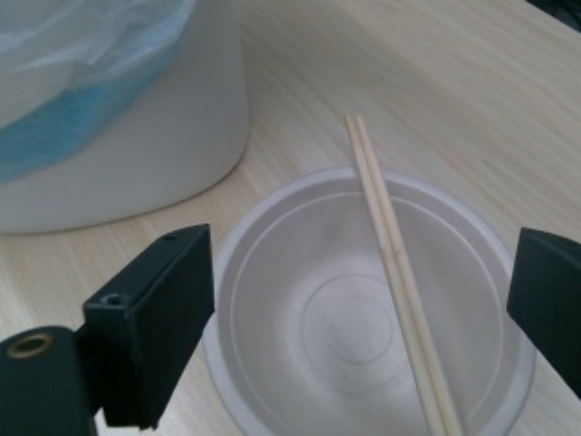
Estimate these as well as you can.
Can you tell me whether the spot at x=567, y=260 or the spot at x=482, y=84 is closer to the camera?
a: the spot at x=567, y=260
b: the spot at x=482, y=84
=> a: the spot at x=567, y=260
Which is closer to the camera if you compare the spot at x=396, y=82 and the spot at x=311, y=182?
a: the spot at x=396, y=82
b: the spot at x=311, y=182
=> b: the spot at x=311, y=182
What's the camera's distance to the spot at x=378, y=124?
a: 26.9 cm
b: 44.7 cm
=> a: 26.9 cm
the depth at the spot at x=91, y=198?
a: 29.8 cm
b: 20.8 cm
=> b: 20.8 cm
